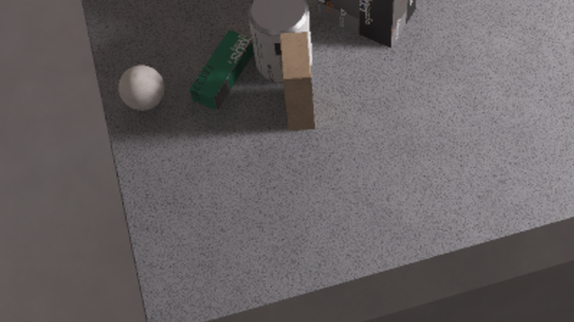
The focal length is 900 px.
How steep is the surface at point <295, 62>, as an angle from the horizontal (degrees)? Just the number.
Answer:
0
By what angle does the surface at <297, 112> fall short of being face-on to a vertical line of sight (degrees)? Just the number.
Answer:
90
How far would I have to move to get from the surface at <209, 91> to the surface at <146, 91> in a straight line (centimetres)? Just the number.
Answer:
7.8
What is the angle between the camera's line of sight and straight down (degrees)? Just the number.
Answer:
30
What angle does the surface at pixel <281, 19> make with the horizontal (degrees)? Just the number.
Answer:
0
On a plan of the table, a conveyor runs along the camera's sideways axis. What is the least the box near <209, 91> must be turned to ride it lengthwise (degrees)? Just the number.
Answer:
63
